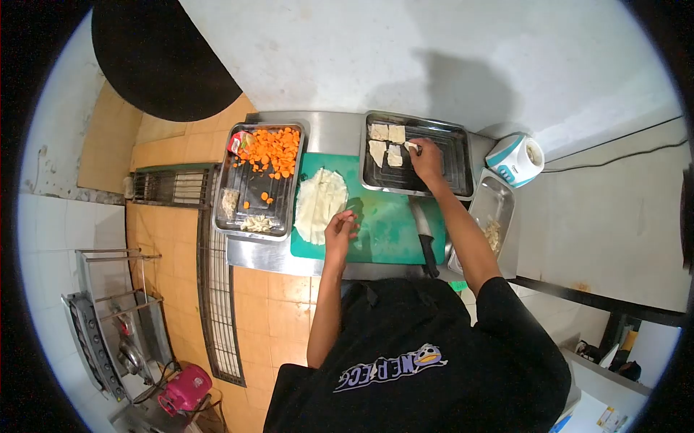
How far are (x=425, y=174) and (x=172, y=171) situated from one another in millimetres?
1741

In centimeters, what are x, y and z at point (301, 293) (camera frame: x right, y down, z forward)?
(-35.3, 45.3, 127.3)

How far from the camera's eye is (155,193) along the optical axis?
1241mm

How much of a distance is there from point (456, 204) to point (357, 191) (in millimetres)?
270

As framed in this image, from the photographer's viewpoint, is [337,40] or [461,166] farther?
[461,166]

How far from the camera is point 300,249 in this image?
0.594 metres

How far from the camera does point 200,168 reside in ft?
4.167

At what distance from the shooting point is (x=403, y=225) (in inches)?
24.00

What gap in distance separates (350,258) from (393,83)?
1.555ft

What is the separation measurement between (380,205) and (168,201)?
1.704 metres

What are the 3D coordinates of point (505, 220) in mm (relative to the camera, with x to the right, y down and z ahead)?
(487, 3, 620)

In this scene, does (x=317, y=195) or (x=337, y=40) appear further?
(x=317, y=195)

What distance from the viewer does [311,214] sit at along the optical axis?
0.595m

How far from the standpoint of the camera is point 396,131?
0.621 metres

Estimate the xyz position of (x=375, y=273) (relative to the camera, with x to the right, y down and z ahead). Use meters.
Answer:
(0.092, 0.306, 1.216)

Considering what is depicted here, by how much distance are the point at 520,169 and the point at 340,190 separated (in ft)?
1.826

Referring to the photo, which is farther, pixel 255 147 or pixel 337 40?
pixel 255 147

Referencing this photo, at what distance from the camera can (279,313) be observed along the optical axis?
131.9cm

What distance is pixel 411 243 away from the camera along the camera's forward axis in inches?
23.92

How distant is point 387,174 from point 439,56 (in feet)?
1.161

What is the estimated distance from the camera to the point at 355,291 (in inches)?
22.66
